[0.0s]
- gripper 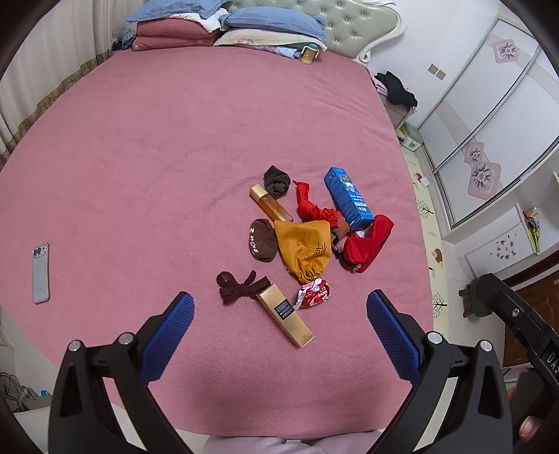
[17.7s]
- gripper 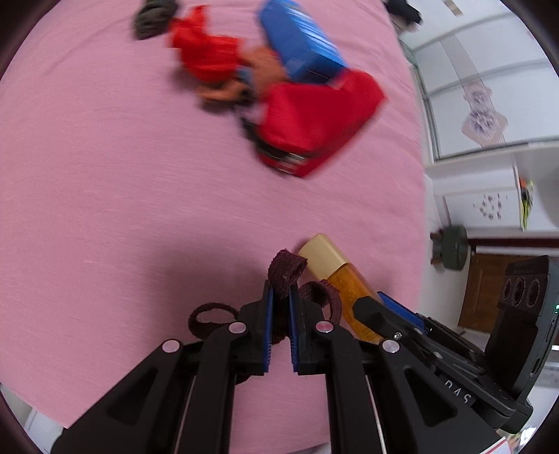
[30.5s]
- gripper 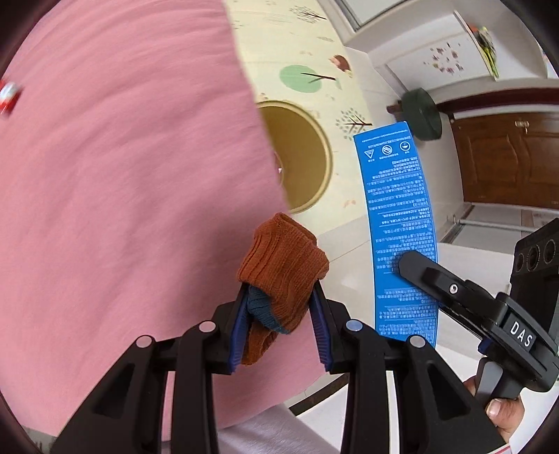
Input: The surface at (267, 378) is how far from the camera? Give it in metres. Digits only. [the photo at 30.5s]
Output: 0.211
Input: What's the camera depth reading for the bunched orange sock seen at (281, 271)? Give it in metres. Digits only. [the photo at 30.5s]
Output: 0.104
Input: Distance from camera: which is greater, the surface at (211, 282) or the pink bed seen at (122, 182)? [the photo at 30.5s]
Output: surface at (211, 282)
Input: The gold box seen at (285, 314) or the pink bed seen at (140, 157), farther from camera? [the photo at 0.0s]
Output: pink bed
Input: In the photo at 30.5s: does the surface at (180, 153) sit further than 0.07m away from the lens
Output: Yes.
